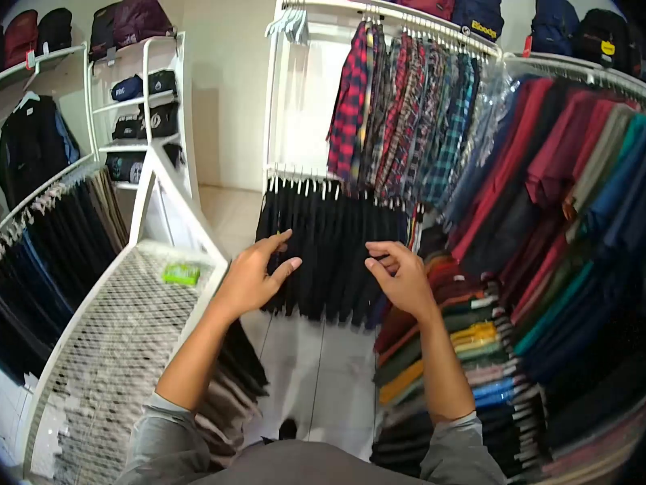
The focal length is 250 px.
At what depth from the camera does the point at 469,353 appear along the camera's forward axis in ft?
2.300

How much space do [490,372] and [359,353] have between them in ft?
3.528

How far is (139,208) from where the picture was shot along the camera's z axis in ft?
1.865

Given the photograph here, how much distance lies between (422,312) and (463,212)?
0.620m

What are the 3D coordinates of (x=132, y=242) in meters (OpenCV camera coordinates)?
(-0.619, 0.000, 0.636)

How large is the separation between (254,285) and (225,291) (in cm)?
4.6

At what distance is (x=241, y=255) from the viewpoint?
1.190ft

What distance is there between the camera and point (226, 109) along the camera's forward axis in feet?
7.519

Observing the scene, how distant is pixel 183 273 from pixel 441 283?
1.071m

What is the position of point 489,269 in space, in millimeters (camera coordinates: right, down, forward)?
(562, 92, 699)

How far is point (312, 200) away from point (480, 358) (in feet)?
3.530

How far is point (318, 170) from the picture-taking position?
131.6 cm

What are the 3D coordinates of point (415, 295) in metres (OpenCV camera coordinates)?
(0.142, 0.081, 0.357)

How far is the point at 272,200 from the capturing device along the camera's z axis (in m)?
1.290

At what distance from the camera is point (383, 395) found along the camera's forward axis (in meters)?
1.208

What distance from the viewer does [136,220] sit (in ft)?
1.947

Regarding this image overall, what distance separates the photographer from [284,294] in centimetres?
152.1

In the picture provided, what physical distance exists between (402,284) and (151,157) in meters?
0.621
